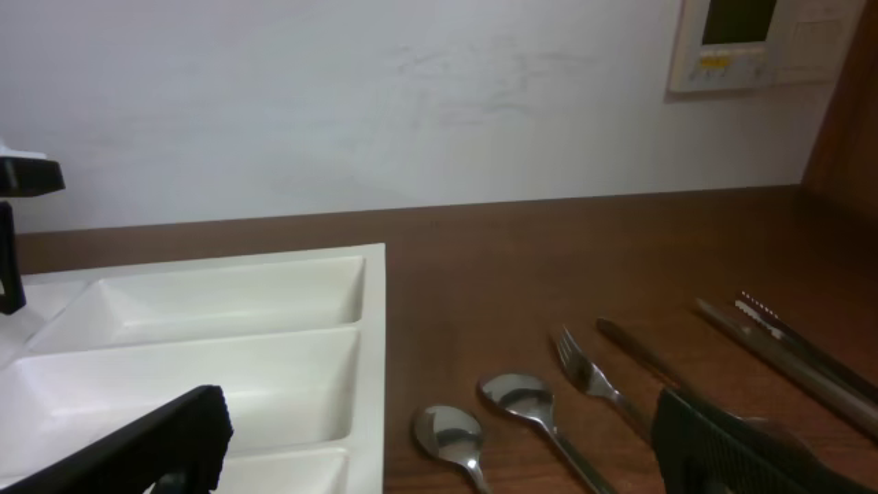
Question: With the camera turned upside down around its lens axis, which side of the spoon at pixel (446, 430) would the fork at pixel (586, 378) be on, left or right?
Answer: left

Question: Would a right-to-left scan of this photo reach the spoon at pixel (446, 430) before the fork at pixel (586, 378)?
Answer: no

